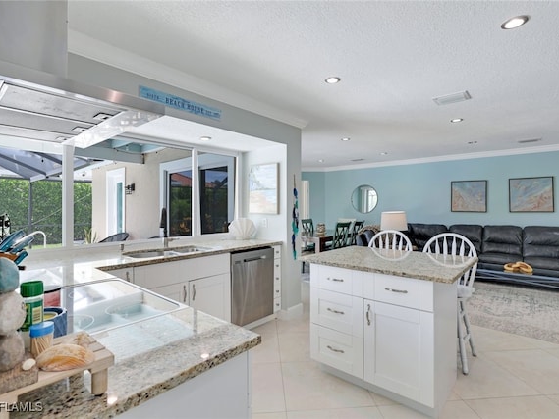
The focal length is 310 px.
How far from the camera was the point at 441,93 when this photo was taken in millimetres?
2797

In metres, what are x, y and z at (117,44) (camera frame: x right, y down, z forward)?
(-1.04, -1.06, 2.01)

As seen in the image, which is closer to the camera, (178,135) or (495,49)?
(495,49)

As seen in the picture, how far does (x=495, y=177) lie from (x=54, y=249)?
6.87 m

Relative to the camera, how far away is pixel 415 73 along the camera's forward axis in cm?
238

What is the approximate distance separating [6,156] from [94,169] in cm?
64

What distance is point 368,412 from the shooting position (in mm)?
1972

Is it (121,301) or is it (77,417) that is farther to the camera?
(121,301)

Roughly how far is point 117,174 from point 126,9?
77.8 inches

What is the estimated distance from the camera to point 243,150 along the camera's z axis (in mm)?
3977

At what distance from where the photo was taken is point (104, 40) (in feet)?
6.45

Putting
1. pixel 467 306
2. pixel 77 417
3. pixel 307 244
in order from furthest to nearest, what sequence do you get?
pixel 307 244 → pixel 467 306 → pixel 77 417

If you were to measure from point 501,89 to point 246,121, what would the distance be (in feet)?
7.74

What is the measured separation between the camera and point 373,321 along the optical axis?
2.08 m

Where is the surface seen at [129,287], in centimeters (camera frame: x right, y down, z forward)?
(-79, 41, 164)

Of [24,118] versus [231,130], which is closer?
[24,118]

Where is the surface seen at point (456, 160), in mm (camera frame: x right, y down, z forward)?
(3691, -1024, 6281)

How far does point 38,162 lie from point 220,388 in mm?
2560

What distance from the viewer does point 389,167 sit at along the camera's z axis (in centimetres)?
734

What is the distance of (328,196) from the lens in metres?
8.61

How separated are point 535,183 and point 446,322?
4.95 metres

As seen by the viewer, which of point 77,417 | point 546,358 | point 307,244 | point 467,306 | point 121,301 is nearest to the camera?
point 77,417

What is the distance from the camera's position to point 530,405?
200 cm
